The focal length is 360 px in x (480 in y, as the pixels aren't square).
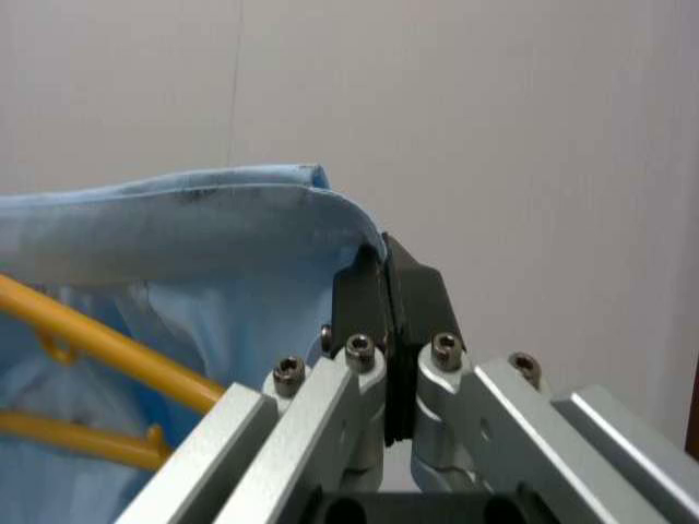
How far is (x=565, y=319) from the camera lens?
48.7cm

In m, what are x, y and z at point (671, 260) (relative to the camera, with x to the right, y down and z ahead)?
(0.424, -0.004, 0.457)

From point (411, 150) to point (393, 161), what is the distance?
0.029 metres

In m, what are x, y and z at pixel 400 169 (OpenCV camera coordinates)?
(0.083, -0.110, 0.545)

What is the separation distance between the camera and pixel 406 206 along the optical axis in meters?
0.542

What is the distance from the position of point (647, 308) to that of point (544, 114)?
237 mm

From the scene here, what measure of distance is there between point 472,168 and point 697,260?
293 mm

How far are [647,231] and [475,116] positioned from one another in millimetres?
252

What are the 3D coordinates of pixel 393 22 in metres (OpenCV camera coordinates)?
(0.072, -0.278, 0.538)

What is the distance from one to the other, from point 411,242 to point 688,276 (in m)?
0.356

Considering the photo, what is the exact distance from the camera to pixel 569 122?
0.487 metres

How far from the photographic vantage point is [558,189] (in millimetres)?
491

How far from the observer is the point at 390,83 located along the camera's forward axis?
0.549m

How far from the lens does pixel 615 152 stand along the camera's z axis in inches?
18.64

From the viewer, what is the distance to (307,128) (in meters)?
0.585

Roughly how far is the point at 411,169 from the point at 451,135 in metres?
0.069

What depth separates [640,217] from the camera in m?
0.466

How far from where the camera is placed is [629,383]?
468 mm
